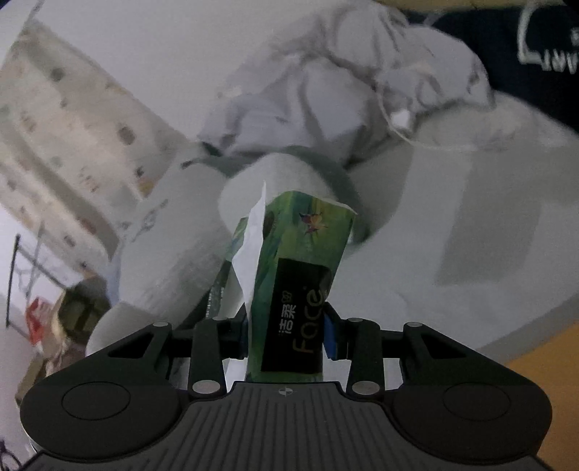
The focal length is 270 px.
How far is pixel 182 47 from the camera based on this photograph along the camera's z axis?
872mm

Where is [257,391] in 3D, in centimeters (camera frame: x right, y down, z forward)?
(-0.7, 3.3, 5.4)

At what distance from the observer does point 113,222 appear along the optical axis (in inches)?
48.25

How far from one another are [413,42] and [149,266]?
804mm

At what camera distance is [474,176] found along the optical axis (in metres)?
0.301

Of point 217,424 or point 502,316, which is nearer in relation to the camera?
point 217,424

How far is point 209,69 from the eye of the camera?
940 millimetres

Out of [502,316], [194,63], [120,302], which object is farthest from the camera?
[194,63]

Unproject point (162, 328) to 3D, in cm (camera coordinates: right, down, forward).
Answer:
(-4.3, 3.0, 8.5)

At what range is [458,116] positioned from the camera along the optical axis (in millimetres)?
391

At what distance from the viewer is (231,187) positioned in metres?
0.458

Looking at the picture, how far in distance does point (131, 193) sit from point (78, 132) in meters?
0.443

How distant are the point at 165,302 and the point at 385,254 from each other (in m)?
0.457

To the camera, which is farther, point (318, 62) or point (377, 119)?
point (318, 62)

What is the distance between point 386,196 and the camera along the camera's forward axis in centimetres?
42.6

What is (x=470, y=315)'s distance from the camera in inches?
8.42

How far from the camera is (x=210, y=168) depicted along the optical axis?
553 mm

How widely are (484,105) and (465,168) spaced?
0.580 ft

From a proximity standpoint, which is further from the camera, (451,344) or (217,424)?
(451,344)

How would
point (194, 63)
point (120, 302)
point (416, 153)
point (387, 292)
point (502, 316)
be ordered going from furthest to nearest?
1. point (194, 63)
2. point (120, 302)
3. point (416, 153)
4. point (387, 292)
5. point (502, 316)

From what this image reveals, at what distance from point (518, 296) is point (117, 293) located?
76.5 centimetres

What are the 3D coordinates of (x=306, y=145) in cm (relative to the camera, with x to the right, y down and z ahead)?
(4.3, -21.4, 57.4)

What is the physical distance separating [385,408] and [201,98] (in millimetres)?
1217
